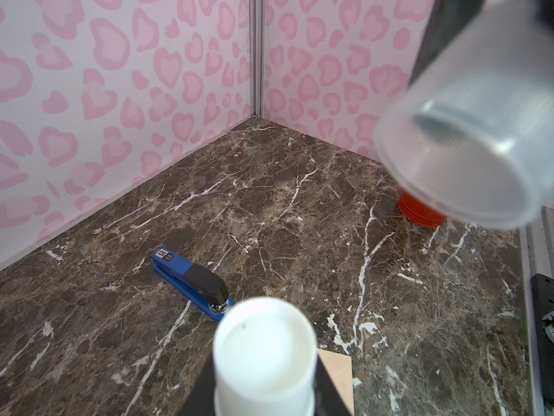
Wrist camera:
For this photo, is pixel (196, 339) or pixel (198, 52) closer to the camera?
Should be pixel (196, 339).
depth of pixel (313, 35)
Depth: 24.1in.
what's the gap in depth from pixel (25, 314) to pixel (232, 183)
Roughly 8.6in.
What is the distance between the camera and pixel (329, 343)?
I'd say 12.7in.
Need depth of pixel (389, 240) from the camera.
It's roughly 17.8in from the lens.
